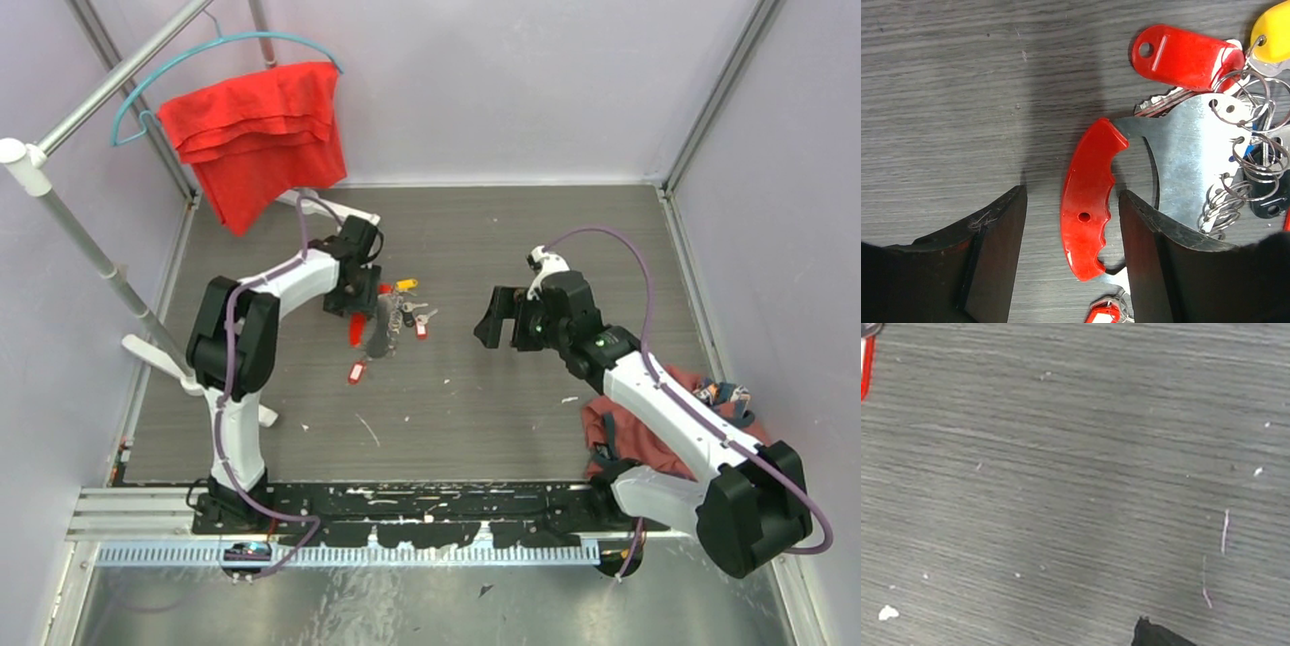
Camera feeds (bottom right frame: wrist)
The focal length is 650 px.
1. What's the depth of the bench at x=1094, y=405 in this frame in centimeters? Just the number.
27.6
2. How far away from the viewer does pixel x=1189, y=412 sit in centimeters? Just the number.
26.7
3. Say the depth of pixel x=1048, y=345. Answer in centimeters. Just the number.
28.3
